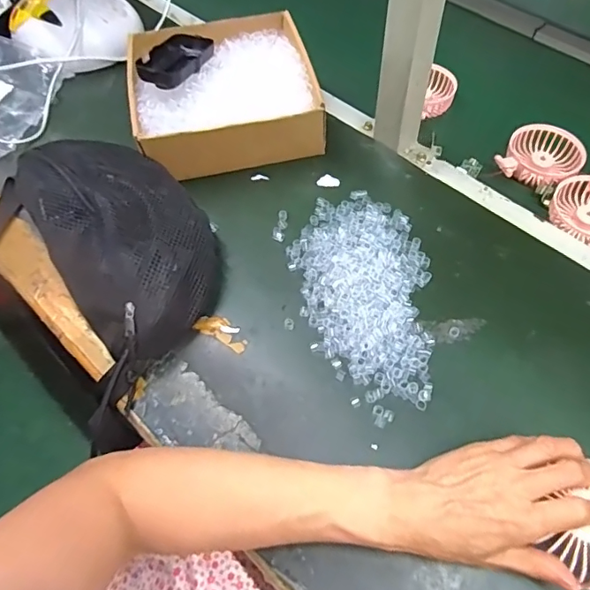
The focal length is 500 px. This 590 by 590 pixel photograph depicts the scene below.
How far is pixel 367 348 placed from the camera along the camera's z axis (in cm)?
44.5

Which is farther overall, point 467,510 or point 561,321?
point 561,321

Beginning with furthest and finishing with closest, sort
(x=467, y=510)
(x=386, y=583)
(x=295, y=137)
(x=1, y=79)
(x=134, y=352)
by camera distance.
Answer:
(x=1, y=79), (x=295, y=137), (x=134, y=352), (x=386, y=583), (x=467, y=510)

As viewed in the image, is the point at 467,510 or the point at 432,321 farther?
the point at 432,321

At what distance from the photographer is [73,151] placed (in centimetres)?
54.9

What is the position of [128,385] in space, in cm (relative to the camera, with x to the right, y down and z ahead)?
(-14.2, 7.7, 44.5)

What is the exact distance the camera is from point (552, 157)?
1.894 ft

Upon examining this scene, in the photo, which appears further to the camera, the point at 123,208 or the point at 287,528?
the point at 123,208

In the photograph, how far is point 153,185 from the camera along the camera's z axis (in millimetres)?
516

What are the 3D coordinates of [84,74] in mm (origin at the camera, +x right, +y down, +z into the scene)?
(-284, -301, 684)

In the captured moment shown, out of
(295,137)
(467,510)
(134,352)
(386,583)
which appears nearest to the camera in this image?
(467,510)

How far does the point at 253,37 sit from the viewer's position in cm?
62.6

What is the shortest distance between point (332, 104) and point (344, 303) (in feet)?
1.05

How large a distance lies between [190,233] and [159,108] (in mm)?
173

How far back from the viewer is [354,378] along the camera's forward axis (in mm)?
438

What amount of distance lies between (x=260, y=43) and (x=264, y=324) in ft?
1.22

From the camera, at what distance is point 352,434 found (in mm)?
419

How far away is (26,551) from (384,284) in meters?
0.33

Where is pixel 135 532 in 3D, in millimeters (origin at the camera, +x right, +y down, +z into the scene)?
(-101, 152, 338)

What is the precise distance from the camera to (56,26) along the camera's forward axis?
67.1 cm

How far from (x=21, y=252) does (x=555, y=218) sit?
0.57 m

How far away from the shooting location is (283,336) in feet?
1.53

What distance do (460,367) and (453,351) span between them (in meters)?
0.02
